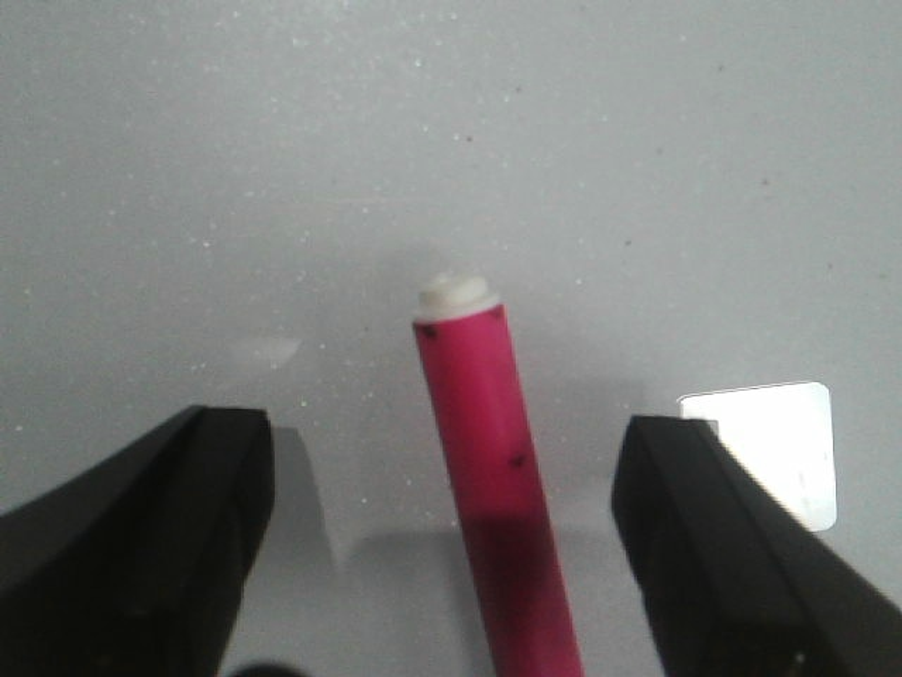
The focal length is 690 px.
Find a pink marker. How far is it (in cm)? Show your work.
Location: (489, 473)
Opposite edges: (454, 495), (539, 476)
Size in the image = √((539 − 454)² + (495 − 476)²) = 87 px
True size ≈ 1.5 cm
Distance = focal length × true size ÷ size in the image = 690 × 1.5 ÷ 87 = 11.9 cm
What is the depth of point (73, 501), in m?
0.080
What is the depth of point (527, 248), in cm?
12.6
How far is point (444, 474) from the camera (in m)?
0.130
